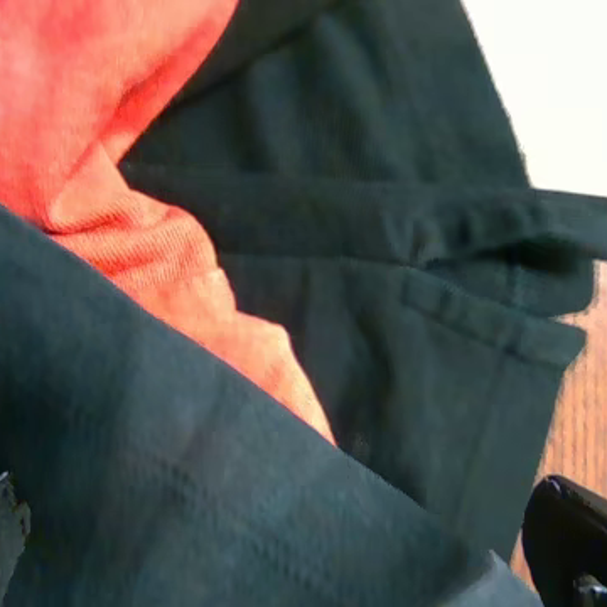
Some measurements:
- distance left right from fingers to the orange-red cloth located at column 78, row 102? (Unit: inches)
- From here, 1.4 inches to the left.
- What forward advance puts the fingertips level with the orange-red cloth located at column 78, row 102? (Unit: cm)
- 3.0 centimetres ahead.
